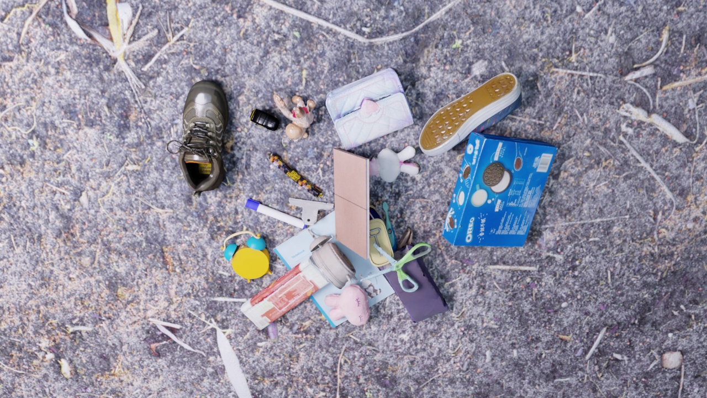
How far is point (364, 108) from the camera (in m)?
1.01
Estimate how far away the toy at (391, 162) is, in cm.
109.5
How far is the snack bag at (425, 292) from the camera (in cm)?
117.5
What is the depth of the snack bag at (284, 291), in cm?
118.9
